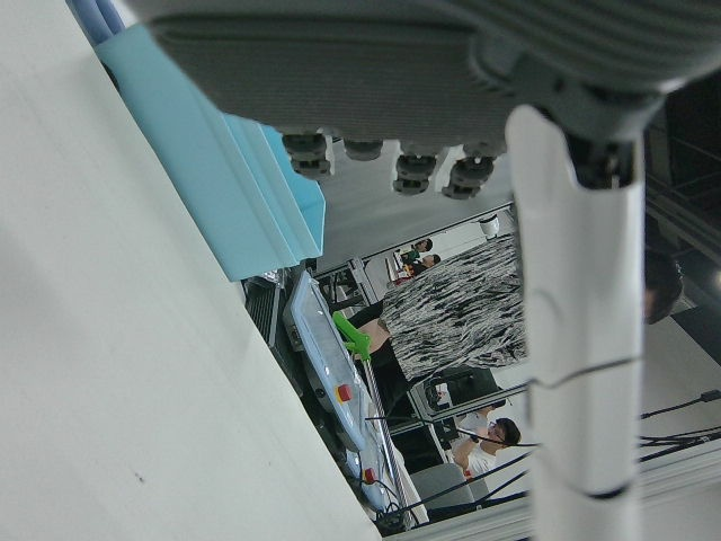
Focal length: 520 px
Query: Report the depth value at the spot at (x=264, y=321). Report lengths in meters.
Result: 0.814 m.
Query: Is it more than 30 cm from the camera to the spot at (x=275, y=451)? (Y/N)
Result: Y.
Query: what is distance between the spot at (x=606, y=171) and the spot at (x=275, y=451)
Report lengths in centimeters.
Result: 58.7 cm.
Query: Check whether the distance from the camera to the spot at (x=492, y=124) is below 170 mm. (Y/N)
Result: Y.
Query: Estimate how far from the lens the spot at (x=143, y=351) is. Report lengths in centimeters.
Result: 42.7 cm.
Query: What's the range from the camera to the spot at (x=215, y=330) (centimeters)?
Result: 56.4 cm.
